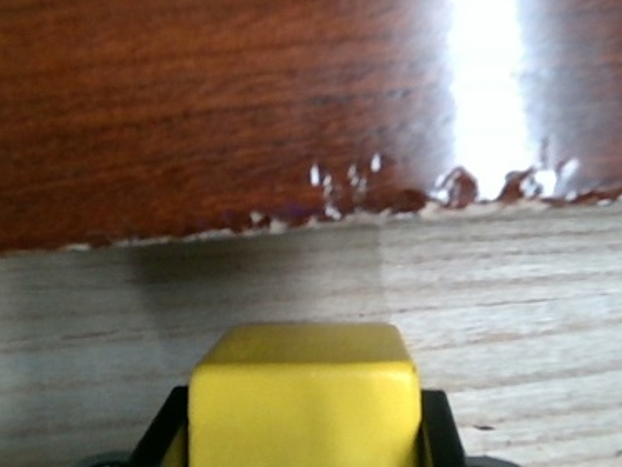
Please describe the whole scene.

A glossy, reddish-brown wood-grain surface with a chipped lower edge fills the upper part of the view. Below it is a pale wood-grain surface, and a yellow block-like object with dark parts on either side appears at the bottom. A bright reflection shines on the reddish-brown surface toward the right.

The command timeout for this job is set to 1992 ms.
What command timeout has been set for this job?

The command timeout has been set to 1992 ms.

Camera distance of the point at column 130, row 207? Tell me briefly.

Maybe 10.2 cm.

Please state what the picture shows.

The picture shows a yellow block-like object in front of a pale wood-grain surface, beneath a glossy reddish-brown surface with a chipped edge.

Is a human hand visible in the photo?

No, a human hand is not visible in the photo.

